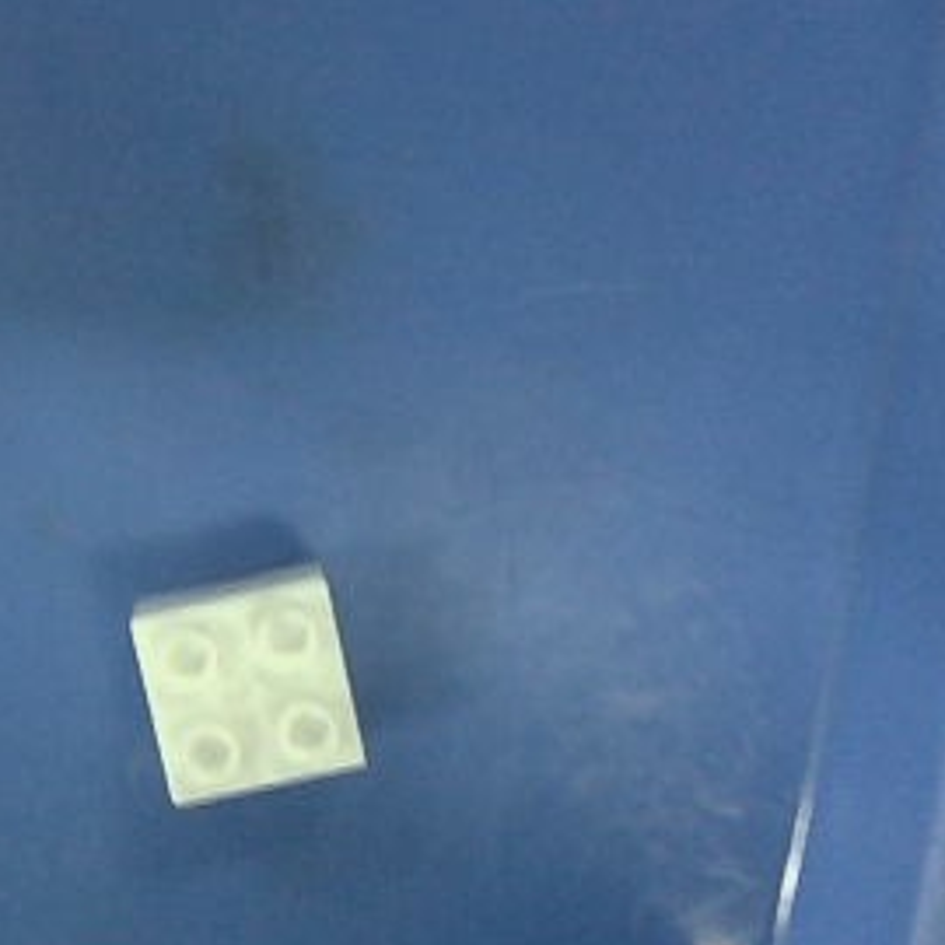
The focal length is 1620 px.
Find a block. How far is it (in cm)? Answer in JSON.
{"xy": [239, 659], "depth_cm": 25.6}
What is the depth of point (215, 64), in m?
0.264
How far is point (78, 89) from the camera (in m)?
0.264
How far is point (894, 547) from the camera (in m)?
0.268
